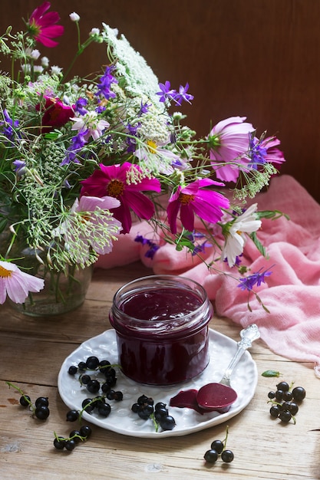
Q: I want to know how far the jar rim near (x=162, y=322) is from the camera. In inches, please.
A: 33.8
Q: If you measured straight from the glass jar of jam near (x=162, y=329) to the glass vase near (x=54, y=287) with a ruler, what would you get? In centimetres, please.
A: 16.3
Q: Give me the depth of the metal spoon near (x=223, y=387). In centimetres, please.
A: 86.3
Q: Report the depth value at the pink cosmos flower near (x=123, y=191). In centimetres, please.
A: 84.1
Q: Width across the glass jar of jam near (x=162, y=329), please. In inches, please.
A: 3.2
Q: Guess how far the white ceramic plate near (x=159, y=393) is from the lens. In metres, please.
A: 0.877
